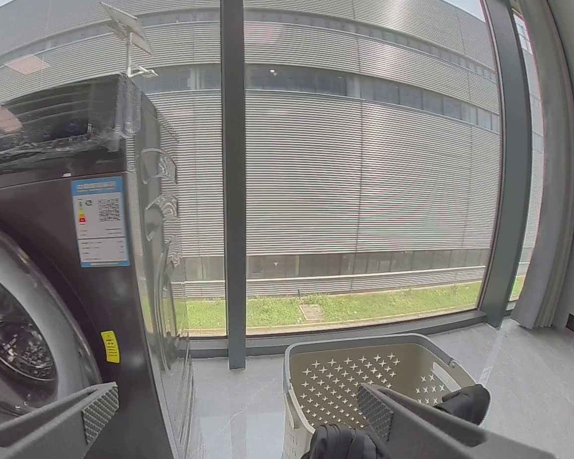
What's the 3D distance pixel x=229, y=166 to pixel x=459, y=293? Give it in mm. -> 1415 mm.
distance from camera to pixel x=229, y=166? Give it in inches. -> 30.3 in.
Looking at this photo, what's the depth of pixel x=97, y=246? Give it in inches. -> 10.0 in.
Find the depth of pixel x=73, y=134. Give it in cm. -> 21.9 cm.
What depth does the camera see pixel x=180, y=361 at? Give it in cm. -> 51.0 cm.
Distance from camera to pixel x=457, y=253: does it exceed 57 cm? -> Yes.
